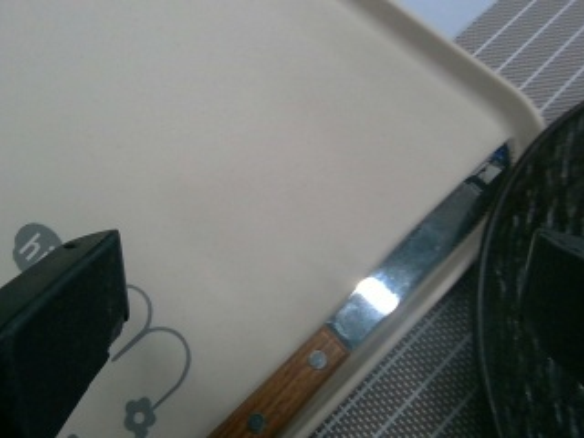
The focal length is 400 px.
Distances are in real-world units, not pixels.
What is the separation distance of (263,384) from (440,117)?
0.421 feet

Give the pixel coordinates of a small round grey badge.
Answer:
(39,247)

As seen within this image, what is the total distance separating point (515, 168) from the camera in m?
0.138

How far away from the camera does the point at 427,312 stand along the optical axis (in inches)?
5.75

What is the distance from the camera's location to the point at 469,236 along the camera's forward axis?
148 millimetres

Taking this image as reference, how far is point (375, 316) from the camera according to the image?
141mm

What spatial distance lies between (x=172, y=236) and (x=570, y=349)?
12.9cm

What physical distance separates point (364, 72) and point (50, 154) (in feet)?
0.467

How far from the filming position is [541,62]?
0.181 meters

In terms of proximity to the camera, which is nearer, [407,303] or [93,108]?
[407,303]

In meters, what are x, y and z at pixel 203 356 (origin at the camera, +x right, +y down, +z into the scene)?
(-0.032, 0.049, 0.141)

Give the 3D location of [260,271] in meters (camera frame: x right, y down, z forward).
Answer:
(-0.012, 0.020, 0.151)

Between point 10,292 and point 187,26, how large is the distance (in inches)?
6.44

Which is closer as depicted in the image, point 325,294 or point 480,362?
point 480,362

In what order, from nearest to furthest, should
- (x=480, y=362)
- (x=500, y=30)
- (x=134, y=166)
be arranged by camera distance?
1. (x=480, y=362)
2. (x=134, y=166)
3. (x=500, y=30)

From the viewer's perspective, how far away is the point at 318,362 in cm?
12.9

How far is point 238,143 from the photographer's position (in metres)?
0.169

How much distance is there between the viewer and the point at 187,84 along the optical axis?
7.03 inches
